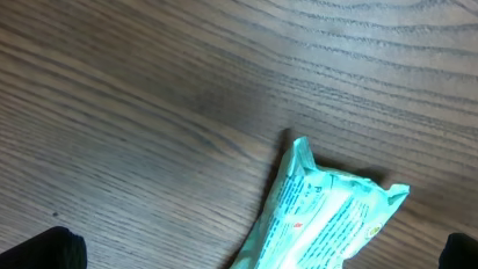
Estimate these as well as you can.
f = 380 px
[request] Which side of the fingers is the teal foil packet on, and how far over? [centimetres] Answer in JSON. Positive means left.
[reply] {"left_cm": -4.0}
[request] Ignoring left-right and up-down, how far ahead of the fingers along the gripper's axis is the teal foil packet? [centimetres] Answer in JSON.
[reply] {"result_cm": 9.8}
